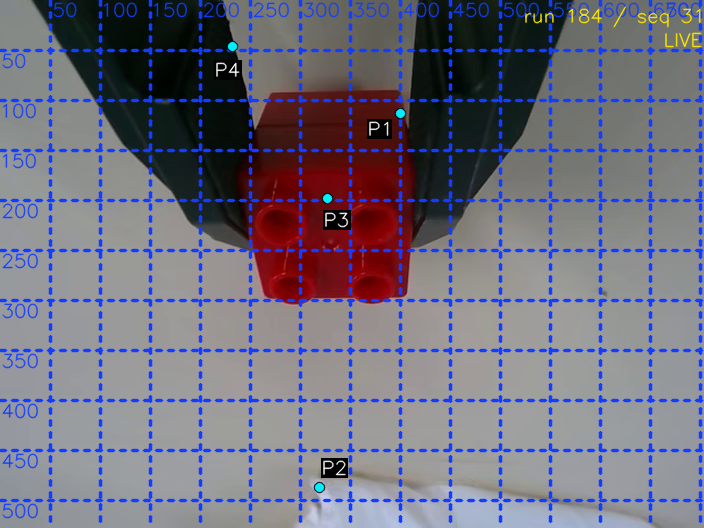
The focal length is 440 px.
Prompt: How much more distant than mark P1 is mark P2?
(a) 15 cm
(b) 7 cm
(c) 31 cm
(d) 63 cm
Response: (a)

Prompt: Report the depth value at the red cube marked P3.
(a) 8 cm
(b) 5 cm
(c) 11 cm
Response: (a)

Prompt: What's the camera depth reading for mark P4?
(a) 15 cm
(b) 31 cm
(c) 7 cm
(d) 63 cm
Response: (c)

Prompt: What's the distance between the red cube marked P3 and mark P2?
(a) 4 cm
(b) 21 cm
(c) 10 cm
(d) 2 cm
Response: (b)

